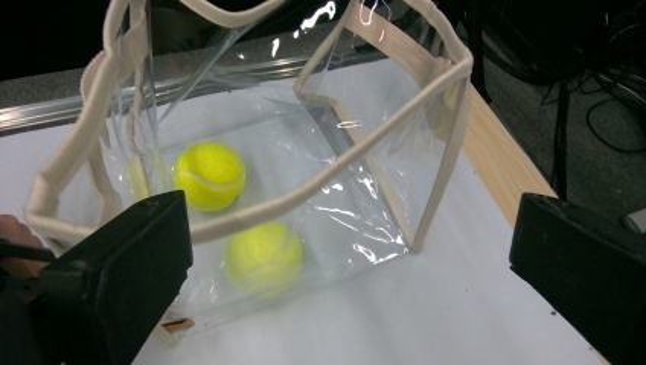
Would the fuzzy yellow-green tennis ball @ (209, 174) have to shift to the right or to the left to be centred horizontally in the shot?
Right.
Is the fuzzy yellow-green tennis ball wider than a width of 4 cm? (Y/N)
Y.
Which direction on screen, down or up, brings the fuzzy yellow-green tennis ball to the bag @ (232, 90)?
Up.
